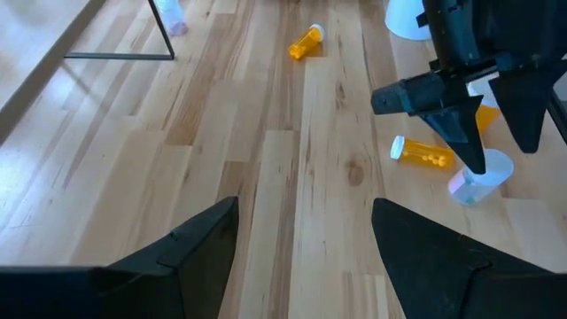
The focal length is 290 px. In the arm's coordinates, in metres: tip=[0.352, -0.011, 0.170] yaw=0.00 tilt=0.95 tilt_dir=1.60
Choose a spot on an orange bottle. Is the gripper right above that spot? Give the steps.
Orange bottle: at (314, 35)
Where the gripper would land: (305, 297)
Error right in the picture ≈ 0.027 m
Error up in the picture ≈ 0.366 m
Picture right, in the arm's axes = (cos(yaw), sin(yaw)) = (cos(0.00), sin(0.00)) = (1.000, 0.000)
Picture up, in the arm's axes = (-sin(yaw), cos(yaw)) = (0.000, 1.000)
Move = error right * picture right + error up * picture up = 0.027 * (1.000, 0.000) + 0.366 * (0.000, 1.000) = (0.027, 0.366) m
New position = tip + move = (0.352, -0.011) + (0.027, 0.366) = (0.379, 0.355) m
Length of the move = sqrt(0.027^2 + 0.366^2) = 0.367 m
Lined up (within 0.02 m)? 0.367 >= 0.02, so no
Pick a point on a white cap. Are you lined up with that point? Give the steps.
White cap: at (396, 150)
Where the gripper would land: (305, 297)
Error right in the picture ≈ 0.112 m
Error up in the picture ≈ 0.155 m
Picture right, in the arm's axes = (cos(yaw), sin(yaw)) = (cos(0.00), sin(0.00)) = (1.000, 0.000)
Picture up, in the arm's axes = (-sin(yaw), cos(yaw)) = (0.000, 1.000)
Move = error right * picture right + error up * picture up = 0.112 * (1.000, 0.000) + 0.155 * (0.000, 1.000) = (0.112, 0.155) m
New position = tip + move = (0.352, -0.011) + (0.112, 0.155) = (0.464, 0.144) m
Length of the move = sqrt(0.112^2 + 0.155^2) = 0.191 m
Lined up (within 0.02 m)? 0.191 >= 0.02, so no
